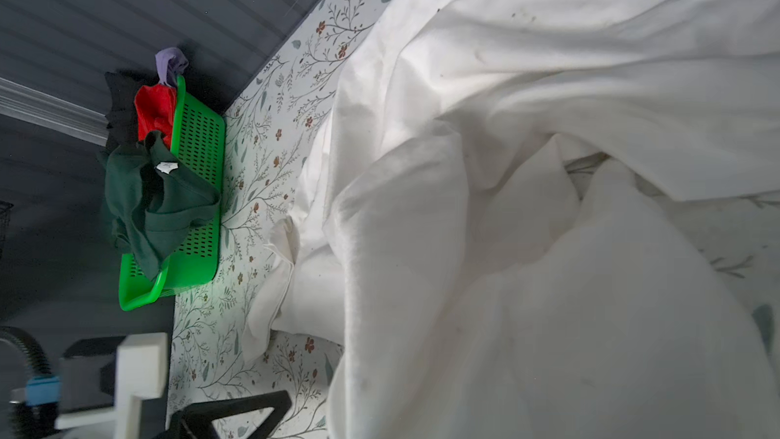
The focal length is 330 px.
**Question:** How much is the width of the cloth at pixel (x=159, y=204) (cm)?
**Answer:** Close to 17.3 centimetres.

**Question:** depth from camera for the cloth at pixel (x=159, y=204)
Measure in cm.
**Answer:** 49.0 centimetres.

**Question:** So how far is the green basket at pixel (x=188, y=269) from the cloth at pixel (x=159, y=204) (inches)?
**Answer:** Roughly 4.0 inches.

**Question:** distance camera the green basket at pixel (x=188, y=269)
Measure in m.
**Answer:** The camera is 0.522 metres from the green basket at pixel (x=188, y=269).

